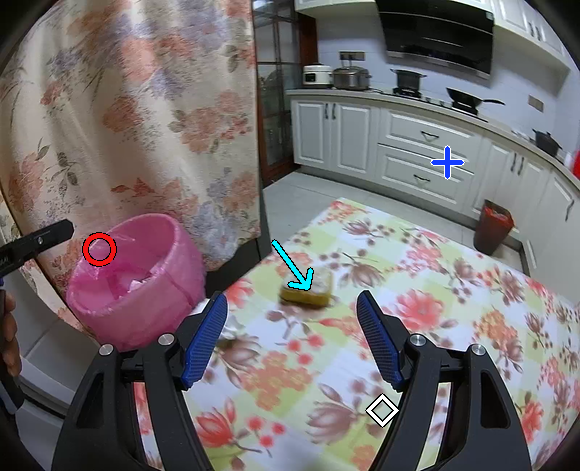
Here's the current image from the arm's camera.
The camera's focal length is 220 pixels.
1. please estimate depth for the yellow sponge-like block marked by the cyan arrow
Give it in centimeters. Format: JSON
{"value_cm": 28.3}
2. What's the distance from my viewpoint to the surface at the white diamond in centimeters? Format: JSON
{"value_cm": 17.4}
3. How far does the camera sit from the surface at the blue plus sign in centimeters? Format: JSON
{"value_cm": 115.9}
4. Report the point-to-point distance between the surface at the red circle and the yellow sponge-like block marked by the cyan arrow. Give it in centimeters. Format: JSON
{"value_cm": 40.9}
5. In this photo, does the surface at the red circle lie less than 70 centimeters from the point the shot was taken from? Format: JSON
{"value": true}
